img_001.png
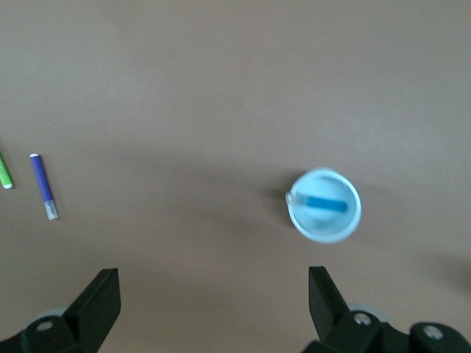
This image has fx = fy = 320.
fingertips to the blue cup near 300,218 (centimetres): 33
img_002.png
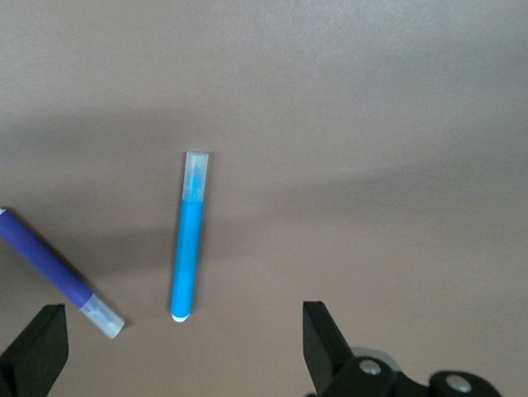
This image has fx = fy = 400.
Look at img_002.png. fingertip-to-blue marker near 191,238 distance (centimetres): 13
